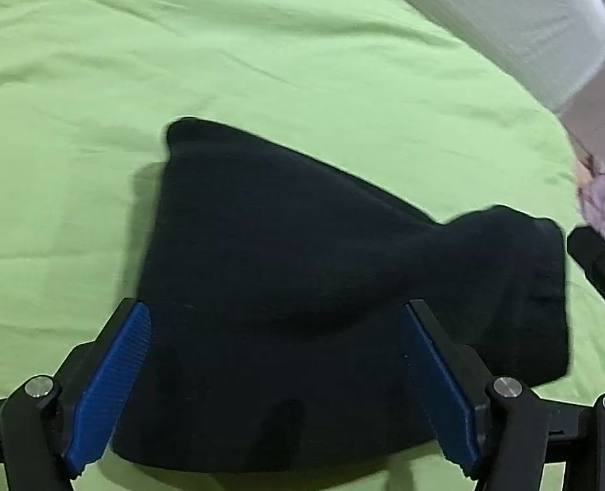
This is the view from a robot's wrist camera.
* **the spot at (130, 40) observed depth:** 9.0 inches
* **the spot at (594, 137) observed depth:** 50.2 inches
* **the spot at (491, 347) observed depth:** 7.0 inches
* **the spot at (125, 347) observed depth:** 3.8 inches
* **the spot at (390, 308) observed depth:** 7.1 inches
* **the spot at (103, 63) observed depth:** 8.4 inches
